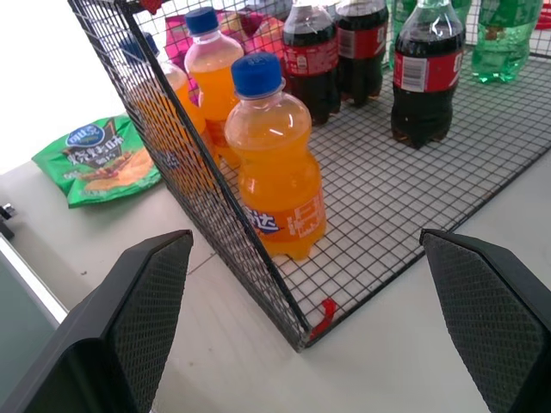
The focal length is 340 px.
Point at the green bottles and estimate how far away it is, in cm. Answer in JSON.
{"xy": [499, 34], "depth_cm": 38.9}
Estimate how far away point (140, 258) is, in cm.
7.7
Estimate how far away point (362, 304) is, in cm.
24.6
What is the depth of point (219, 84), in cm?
33.5
